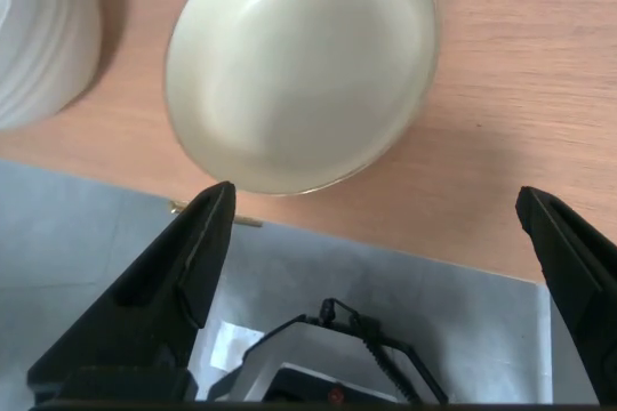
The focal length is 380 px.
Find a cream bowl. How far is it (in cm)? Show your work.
Location: (298, 85)
Opposite edges: (166, 97), (422, 97)
Apparent size = 422 - 166 = 256 px
Physical size: about 14.1 cm
Depth = focal length * physical size / apparent size = 380 * 14.1 / 256 = 20.9 cm
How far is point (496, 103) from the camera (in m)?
0.183
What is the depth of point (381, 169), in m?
0.194
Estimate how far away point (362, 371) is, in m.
0.709
